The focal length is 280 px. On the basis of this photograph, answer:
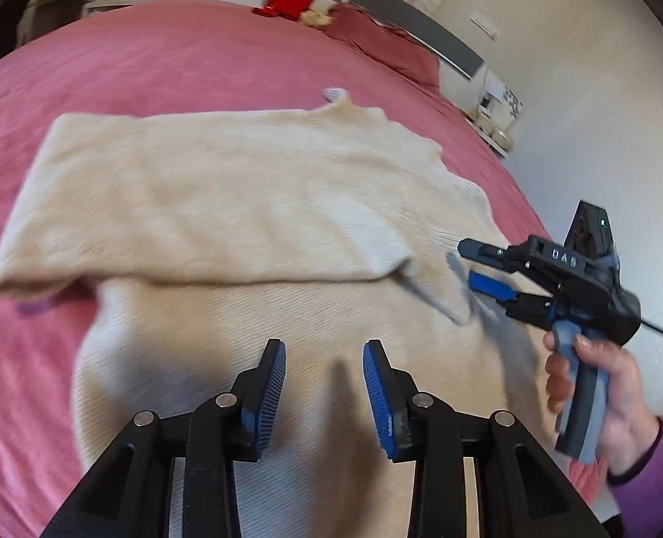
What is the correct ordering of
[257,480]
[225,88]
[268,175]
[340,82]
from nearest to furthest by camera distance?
[257,480] < [268,175] < [225,88] < [340,82]

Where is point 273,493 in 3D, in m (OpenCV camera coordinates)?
(-0.024, 0.098, 0.091)

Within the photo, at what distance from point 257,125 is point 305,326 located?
0.595 feet

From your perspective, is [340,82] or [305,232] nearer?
[305,232]

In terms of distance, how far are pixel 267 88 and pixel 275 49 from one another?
0.284 metres

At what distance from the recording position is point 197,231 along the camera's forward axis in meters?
0.138

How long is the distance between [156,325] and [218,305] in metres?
0.032

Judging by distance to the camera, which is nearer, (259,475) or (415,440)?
(415,440)

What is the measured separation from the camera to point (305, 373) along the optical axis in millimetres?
132

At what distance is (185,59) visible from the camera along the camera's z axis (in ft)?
0.895

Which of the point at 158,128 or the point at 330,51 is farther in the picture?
the point at 330,51

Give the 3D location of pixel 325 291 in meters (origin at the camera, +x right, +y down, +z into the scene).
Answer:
(-0.003, 0.013, 0.164)

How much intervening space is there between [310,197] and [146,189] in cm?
11.1

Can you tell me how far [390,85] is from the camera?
697 millimetres

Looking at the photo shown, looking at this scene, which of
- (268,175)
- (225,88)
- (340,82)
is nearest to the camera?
(268,175)

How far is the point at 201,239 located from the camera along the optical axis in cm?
13.6

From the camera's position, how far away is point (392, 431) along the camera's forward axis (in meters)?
0.068

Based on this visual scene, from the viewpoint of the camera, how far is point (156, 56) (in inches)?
9.98

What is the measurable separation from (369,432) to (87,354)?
14.2 cm

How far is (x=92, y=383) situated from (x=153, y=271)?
6.2 centimetres

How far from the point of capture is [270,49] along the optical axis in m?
0.442

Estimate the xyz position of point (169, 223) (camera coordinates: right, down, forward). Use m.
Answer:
(-0.086, -0.024, 0.131)

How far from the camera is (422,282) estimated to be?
0.663ft
